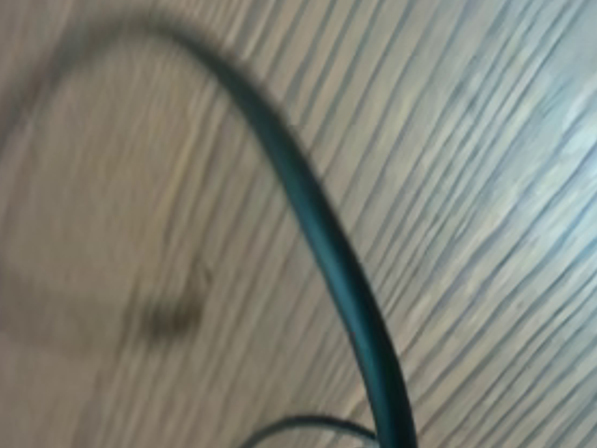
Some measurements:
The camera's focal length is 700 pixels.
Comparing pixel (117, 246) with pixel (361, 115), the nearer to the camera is pixel (361, 115).
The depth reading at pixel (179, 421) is thirty-six centimetres.
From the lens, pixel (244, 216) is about thirty-one centimetres away.
